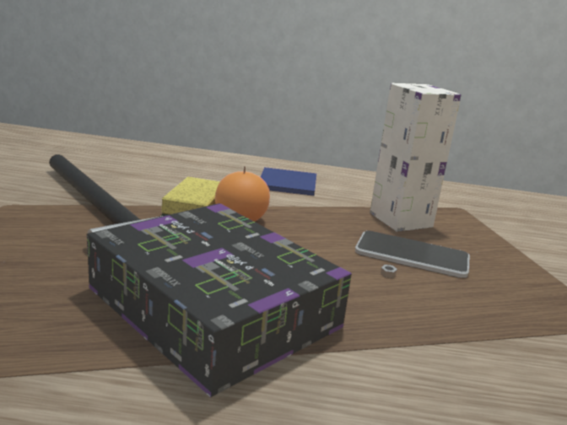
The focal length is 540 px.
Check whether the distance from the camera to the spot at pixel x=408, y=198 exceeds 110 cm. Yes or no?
no
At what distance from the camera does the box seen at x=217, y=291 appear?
45.1 cm
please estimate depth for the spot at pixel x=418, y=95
69.2 cm
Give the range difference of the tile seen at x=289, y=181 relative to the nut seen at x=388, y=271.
26.7 cm
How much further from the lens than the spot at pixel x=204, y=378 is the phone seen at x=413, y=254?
25.3 cm
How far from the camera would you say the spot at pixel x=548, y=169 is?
266.6 cm
